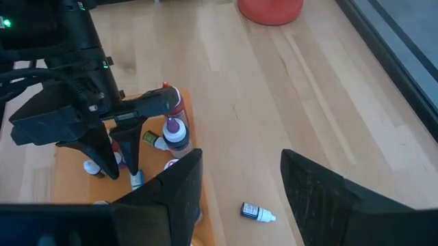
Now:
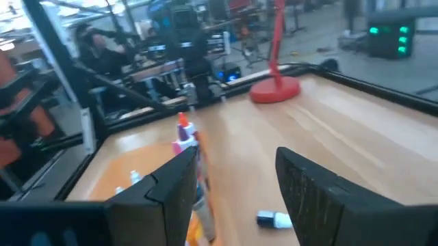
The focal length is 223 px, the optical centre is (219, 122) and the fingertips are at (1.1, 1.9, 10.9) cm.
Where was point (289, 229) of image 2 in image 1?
[270, 223]
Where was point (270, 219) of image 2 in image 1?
[255, 215]
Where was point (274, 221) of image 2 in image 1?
[258, 216]
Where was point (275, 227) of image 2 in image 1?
[257, 220]
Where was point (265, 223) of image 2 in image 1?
[248, 216]
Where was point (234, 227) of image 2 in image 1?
[219, 215]
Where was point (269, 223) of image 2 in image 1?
[253, 217]
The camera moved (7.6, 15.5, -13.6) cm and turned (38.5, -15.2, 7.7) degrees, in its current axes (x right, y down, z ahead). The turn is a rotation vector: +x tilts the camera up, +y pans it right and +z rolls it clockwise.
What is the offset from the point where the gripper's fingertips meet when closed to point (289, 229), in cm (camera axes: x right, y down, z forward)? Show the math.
Same point in image 1: (270, 223)
Lens distortion: small
With the camera's turn undone = (270, 223) rotated by (-38.5, 15.2, -7.7) degrees = (496, 600)
Shift in y = 600 - 229 = 371 px
Pixels from centre = 600 - 122 = 478 px
Depth = (focal length * move down - pixels from centre * move ahead) / shift = (223 * 15.5 - 478 * (-13.6)) / 371 = (3456.5 - (-6500.8)) / 371 = 9957.3 / 371 = 26.8 cm
Right of the camera ~ 8.6 cm
Down from the camera ~ 13.0 cm
From the fingertips = (right, down, depth) - fingertips = (8.6, 13.0, 26.8) - (1.1, 1.9, 10.9) = (7.5, 11.1, 15.9) cm
Is that point where the fingertips would close? no
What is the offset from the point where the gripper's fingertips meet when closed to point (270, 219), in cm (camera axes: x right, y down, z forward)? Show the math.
Same point in image 1: (255, 215)
Lens distortion: small
With the camera's turn undone = (255, 215) rotated by (-38.5, 15.2, -7.7) degrees = (442, 556)
Shift in y = 556 - 219 = 337 px
Pixels from centre = 556 - 122 = 434 px
Depth = (focal length * move down - pixels from centre * move ahead) / shift = (223 * 15.5 - 434 * (-13.6)) / 337 = (3456.5 - (-5902.4)) / 337 = 9358.9 / 337 = 27.8 cm
Right of the camera ~ 6.5 cm
Down from the camera ~ 12.2 cm
From the fingertips = (right, down, depth) - fingertips = (6.5, 12.2, 27.8) - (1.1, 1.9, 10.9) = (5.4, 10.3, 16.9) cm
Is that point where the fingertips would close? no
